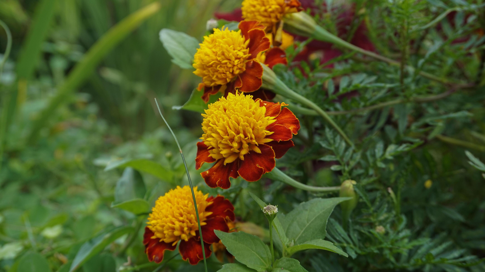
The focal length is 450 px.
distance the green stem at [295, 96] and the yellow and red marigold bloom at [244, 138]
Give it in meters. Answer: The distance is about 0.04 meters.
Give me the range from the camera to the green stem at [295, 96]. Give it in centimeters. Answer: The depth is 22 centimeters.
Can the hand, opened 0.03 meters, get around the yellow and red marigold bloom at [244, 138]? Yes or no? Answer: No.
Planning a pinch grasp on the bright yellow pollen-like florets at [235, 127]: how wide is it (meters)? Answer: 0.03 meters
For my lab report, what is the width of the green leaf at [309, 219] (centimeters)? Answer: Just about 2 centimeters.
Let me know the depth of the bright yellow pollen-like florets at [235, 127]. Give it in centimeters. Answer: Maybe 18 centimeters.
